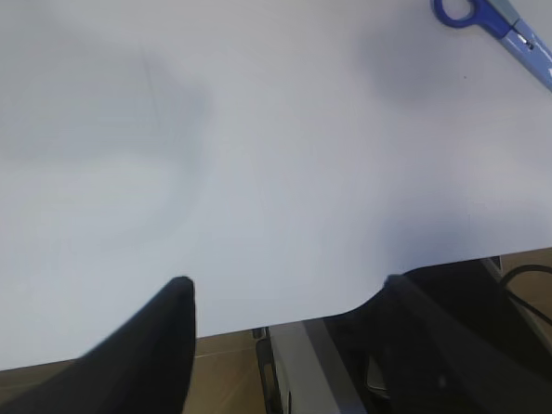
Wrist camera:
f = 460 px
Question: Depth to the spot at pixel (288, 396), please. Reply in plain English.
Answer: Seen from the camera, the spot at pixel (288, 396) lies at a depth of 85.9 cm.

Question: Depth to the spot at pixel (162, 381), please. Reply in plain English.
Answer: Seen from the camera, the spot at pixel (162, 381) lies at a depth of 9.1 cm.

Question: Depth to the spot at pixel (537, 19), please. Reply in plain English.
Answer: Seen from the camera, the spot at pixel (537, 19) lies at a depth of 30.5 cm.

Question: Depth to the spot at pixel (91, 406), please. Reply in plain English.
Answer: Seen from the camera, the spot at pixel (91, 406) lies at a depth of 6.6 cm.

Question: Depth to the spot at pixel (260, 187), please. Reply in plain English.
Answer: Seen from the camera, the spot at pixel (260, 187) lies at a depth of 30.8 cm.

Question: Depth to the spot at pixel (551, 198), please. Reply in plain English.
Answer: Seen from the camera, the spot at pixel (551, 198) lies at a depth of 33.0 cm.

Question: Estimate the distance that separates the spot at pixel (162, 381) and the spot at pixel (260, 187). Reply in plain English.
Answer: A string stretched from the spot at pixel (162, 381) to the spot at pixel (260, 187) would measure 22.2 cm.

